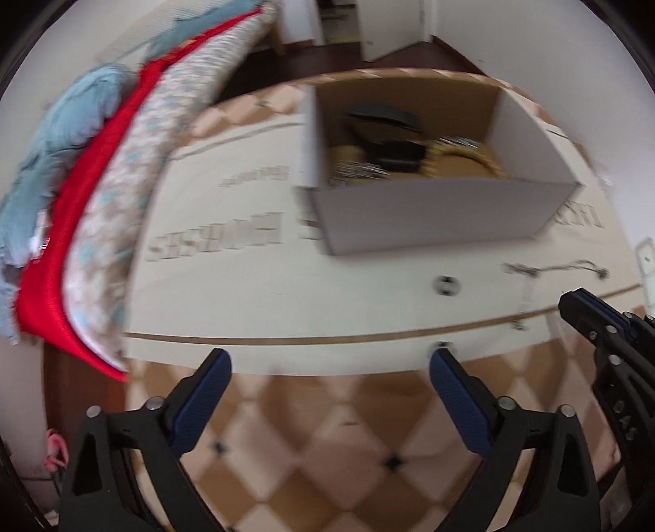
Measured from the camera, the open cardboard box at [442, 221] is 13.6 centimeters away.
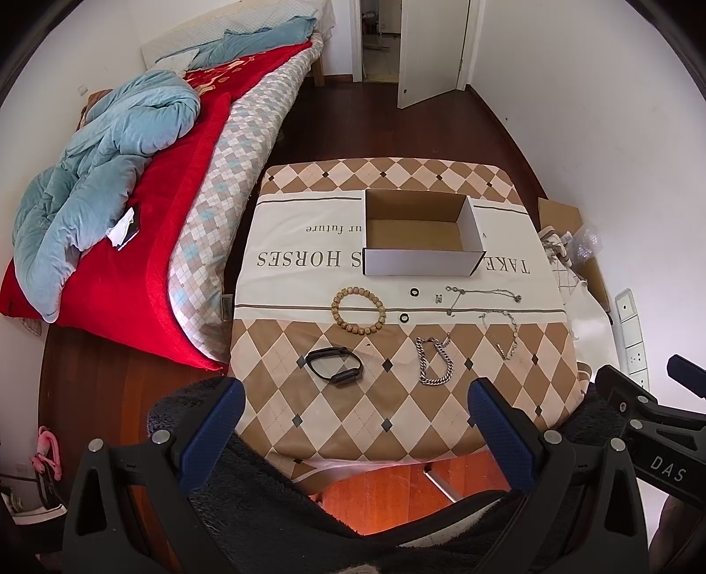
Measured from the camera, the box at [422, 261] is 38.1 centimeters away.
